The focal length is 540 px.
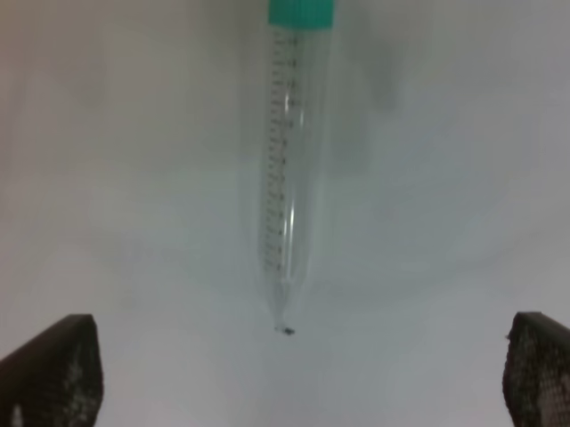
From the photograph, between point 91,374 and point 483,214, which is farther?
point 483,214

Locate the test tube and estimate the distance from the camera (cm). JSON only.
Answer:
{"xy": [289, 178], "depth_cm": 20.2}

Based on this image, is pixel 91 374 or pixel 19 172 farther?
pixel 19 172

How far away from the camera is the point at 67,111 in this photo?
0.638 ft

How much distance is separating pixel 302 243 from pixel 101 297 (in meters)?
0.08

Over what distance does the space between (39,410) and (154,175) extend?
0.379 ft

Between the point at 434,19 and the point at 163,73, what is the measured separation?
9.6 cm

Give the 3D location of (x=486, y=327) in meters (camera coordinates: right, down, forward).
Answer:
(0.079, 0.045, 0.216)

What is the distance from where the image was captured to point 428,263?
0.689ft

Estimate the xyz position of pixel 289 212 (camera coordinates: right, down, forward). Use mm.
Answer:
(1, -1, 204)

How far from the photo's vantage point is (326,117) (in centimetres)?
19.7

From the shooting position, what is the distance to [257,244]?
0.21 meters

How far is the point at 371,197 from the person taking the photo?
204mm

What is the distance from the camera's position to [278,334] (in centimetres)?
21.6

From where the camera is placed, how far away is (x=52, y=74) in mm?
192

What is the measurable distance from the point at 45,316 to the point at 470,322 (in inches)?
6.53

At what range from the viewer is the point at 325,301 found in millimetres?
213
